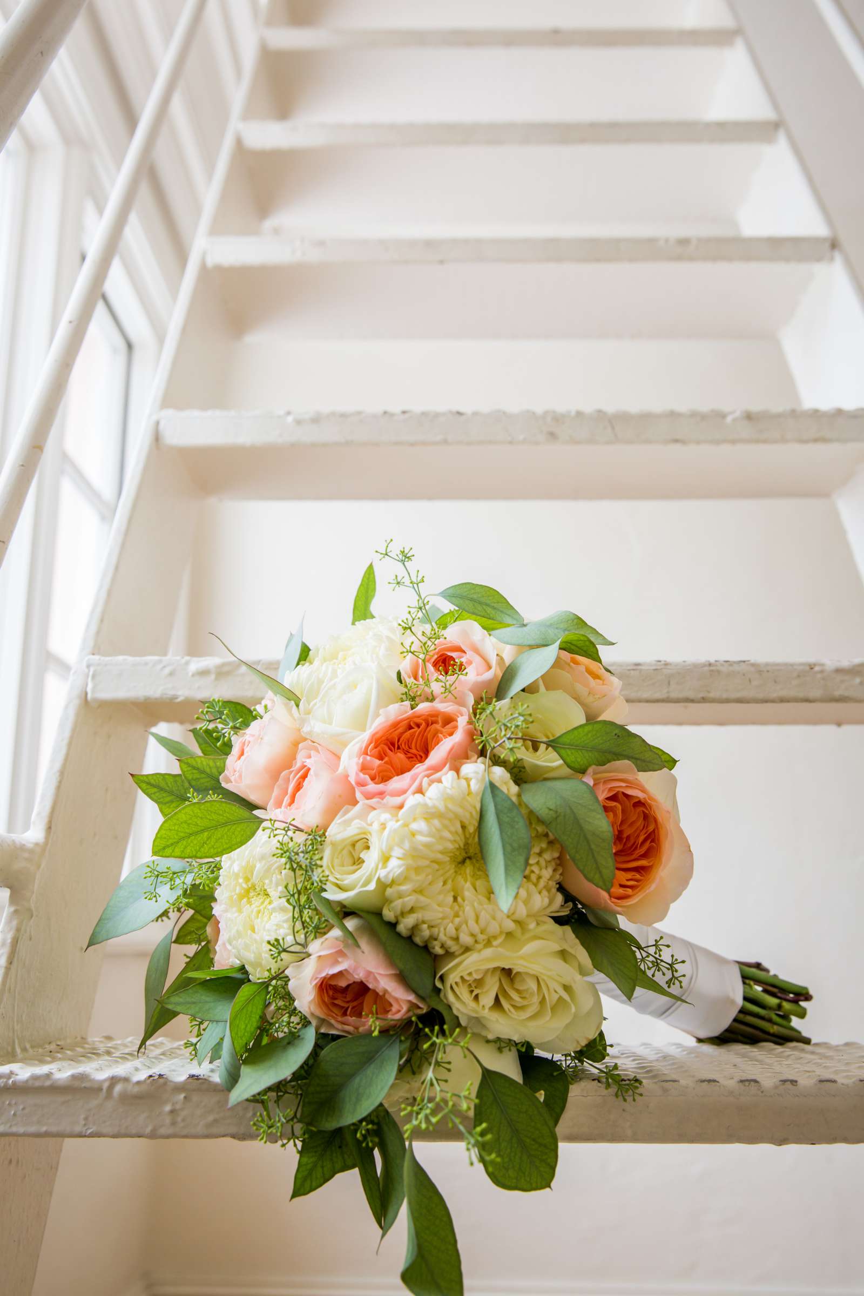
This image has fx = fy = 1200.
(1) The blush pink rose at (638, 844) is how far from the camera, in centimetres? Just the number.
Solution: 73.7
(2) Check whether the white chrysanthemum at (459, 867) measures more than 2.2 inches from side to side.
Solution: Yes
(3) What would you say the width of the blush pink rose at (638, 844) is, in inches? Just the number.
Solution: 3.1
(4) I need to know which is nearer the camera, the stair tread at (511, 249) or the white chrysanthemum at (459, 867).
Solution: white chrysanthemum
